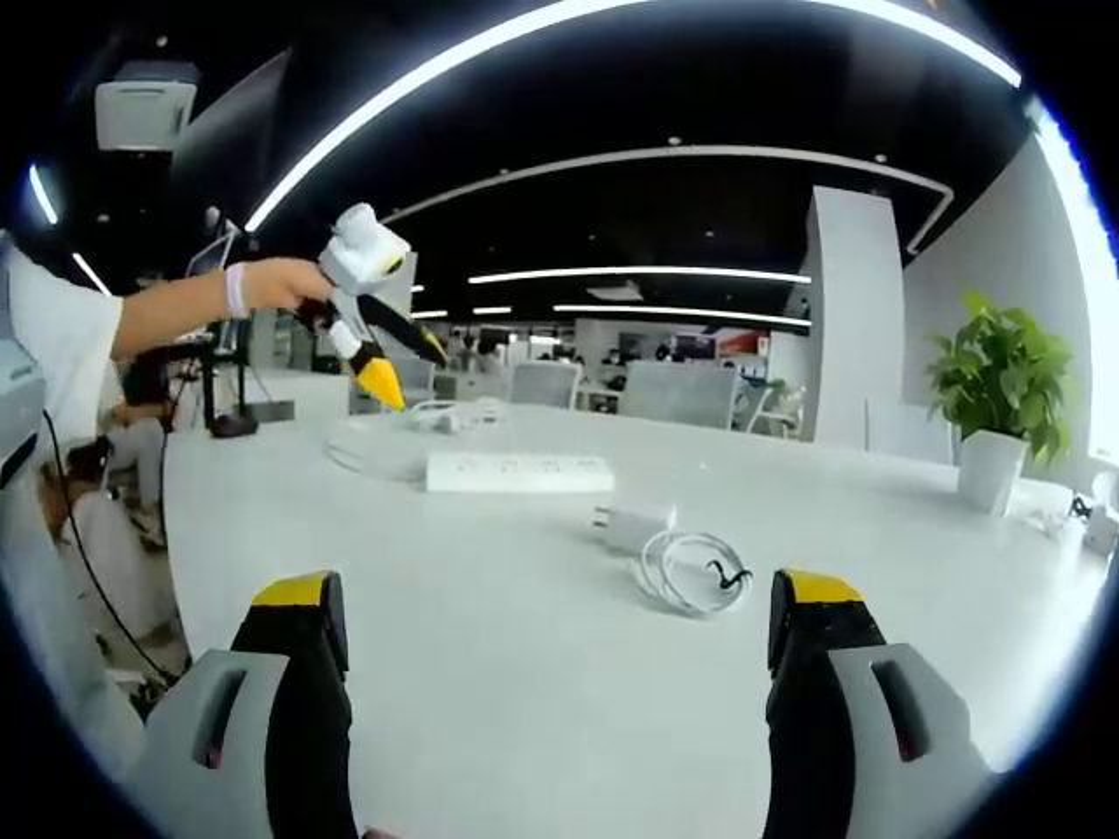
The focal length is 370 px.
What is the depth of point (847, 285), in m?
1.828
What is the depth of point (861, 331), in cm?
180.9
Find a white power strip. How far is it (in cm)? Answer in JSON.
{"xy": [451, 471], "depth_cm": 38.0}
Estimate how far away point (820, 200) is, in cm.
181.4
